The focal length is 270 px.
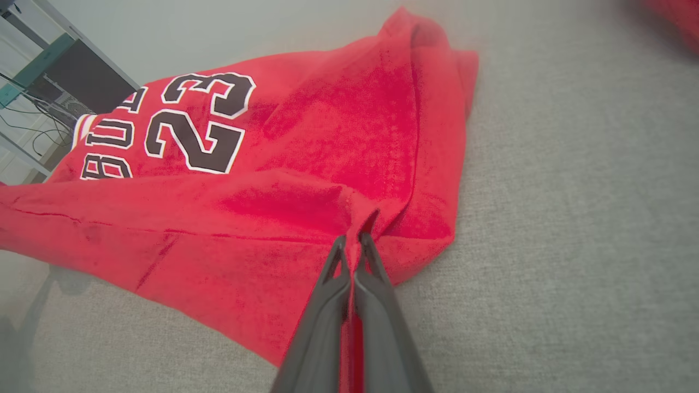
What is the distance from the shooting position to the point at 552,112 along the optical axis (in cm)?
13.9

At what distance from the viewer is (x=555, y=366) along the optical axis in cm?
9.7

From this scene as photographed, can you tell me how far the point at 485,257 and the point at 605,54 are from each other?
0.458 ft

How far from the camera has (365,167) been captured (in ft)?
0.512

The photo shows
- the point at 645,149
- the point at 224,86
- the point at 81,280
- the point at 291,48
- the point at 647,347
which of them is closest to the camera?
the point at 647,347

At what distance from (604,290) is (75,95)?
1.758m

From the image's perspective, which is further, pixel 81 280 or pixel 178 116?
pixel 81 280

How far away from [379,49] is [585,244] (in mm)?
145

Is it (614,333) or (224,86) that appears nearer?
(614,333)

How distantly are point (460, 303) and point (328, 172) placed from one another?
3.94 inches

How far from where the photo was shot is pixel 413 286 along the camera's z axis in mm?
126

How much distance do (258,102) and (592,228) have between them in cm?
21.2

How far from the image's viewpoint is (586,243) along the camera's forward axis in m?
0.107

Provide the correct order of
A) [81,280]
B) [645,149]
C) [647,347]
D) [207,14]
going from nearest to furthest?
[647,347]
[645,149]
[81,280]
[207,14]

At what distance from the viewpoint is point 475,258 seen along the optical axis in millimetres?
121

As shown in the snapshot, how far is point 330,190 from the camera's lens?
13.4 cm

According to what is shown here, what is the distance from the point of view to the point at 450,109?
152 mm

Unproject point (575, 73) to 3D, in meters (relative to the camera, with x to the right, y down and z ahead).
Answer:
(0.125, -0.081, 0.145)

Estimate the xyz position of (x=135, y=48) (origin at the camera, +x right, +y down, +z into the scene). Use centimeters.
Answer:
(-55.9, -44.5, 68.1)

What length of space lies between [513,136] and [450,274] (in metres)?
0.081

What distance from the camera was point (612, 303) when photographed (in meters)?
0.096

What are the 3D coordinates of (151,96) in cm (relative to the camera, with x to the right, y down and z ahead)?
(-16.4, -10.2, 22.0)
